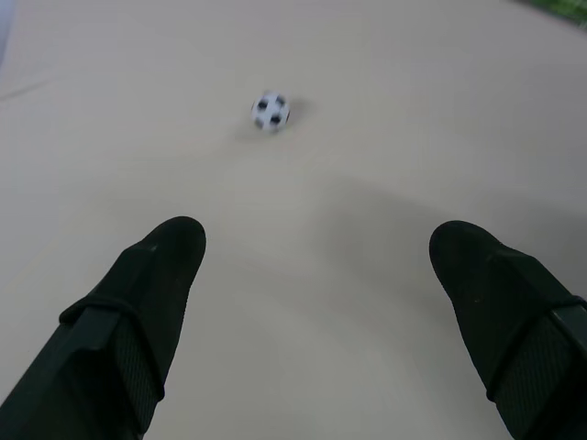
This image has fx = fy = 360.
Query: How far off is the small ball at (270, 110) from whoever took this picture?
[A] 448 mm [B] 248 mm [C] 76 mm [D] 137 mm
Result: [B] 248 mm
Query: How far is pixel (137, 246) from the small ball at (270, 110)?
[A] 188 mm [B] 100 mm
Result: [A] 188 mm
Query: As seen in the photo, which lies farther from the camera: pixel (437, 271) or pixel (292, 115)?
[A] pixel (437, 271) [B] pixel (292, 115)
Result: [B] pixel (292, 115)
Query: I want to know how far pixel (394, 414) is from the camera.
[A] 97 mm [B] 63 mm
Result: [A] 97 mm
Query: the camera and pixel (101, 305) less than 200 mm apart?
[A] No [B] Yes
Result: [B] Yes
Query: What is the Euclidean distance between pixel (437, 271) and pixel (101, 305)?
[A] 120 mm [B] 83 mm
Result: [B] 83 mm
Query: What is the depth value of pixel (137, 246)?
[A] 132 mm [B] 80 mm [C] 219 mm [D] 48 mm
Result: [B] 80 mm
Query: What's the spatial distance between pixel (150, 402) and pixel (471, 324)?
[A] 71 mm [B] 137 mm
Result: [A] 71 mm
